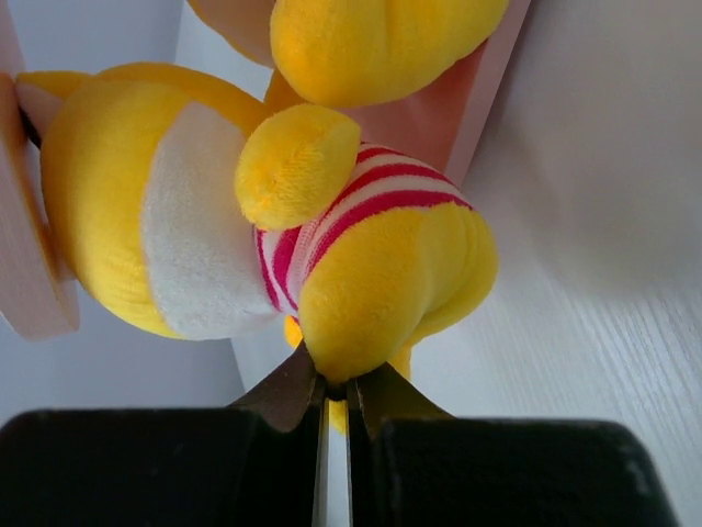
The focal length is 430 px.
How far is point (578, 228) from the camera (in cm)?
16.8
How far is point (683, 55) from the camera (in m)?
0.128
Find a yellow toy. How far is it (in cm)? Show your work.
Position in the image: (208, 213)
Opposite edges: (40, 164), (488, 290)
Size in pixels = √((488 - 40)² + (290 - 164)²) = 465 px
Real size ≈ 14.1 cm
Distance = focal length · real size / size in pixels = 430 · 14.1 / 465 = 13.0 cm
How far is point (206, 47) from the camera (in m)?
0.540
